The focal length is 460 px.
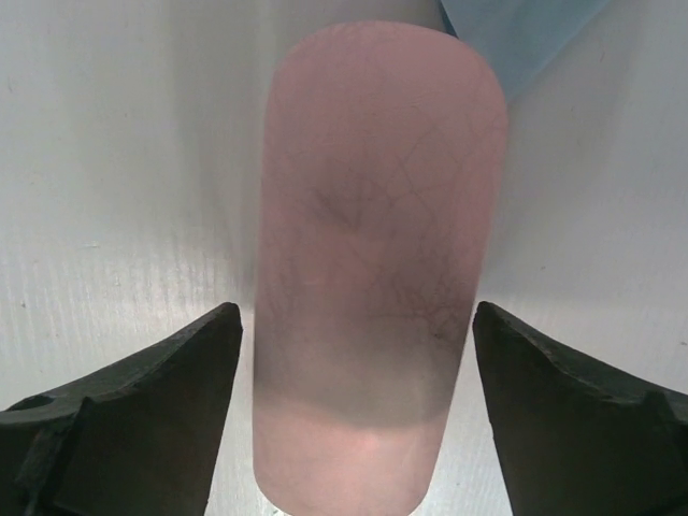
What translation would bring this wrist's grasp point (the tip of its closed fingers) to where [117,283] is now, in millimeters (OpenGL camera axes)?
(-80, 9, -9)

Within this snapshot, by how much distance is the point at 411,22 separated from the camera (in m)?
0.127

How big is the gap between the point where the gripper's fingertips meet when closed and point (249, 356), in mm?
47

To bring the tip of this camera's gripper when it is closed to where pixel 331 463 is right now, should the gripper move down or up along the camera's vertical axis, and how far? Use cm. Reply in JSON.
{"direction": "down", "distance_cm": 4.4}

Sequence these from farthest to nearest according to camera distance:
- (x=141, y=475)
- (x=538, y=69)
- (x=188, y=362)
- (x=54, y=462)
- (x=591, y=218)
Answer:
(x=591, y=218), (x=538, y=69), (x=188, y=362), (x=141, y=475), (x=54, y=462)

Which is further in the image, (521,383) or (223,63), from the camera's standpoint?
(223,63)

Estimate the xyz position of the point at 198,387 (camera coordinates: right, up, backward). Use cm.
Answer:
(-3.4, -3.1, -11.0)

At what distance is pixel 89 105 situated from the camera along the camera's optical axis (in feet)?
0.451

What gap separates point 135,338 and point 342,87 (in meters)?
0.116

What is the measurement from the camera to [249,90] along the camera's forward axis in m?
0.135

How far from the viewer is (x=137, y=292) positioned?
15.9cm

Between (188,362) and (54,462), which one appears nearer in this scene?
(54,462)

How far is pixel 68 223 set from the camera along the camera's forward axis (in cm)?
15.1

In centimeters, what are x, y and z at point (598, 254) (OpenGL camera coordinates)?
(8.6, 0.1, -15.2)

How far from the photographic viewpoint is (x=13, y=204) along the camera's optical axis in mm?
149

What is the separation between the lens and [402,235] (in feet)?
0.365

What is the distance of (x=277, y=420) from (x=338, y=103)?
0.091 metres

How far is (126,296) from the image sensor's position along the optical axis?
0.524 ft

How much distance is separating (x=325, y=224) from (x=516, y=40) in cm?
7.2

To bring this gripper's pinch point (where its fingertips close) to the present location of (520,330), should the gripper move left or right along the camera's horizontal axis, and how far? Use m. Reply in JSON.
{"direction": "right", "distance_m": 0.040}

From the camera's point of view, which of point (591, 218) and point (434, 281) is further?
point (591, 218)

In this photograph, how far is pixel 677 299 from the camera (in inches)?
6.19

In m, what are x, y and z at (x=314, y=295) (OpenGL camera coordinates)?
(-0.007, -0.009, -0.119)

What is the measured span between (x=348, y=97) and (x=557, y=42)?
65mm

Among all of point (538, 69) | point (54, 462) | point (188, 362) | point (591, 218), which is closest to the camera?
point (54, 462)

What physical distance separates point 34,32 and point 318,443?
140 mm

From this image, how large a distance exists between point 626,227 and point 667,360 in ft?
0.194
